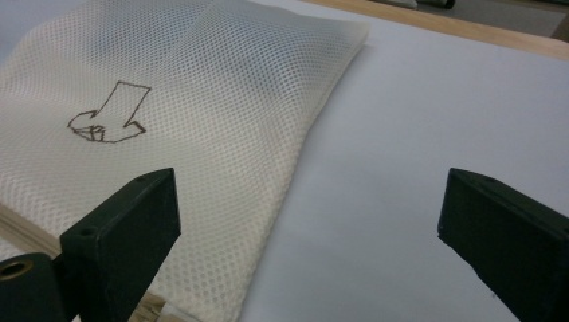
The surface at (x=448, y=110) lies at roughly 23.8 cm from the camera.
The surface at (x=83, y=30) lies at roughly 26.6 cm from the camera.
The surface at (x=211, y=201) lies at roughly 17.8 cm from the camera.
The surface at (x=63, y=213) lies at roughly 16.7 cm from the camera.
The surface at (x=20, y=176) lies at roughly 18.6 cm from the camera.
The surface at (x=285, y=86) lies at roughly 22.3 cm from the camera.
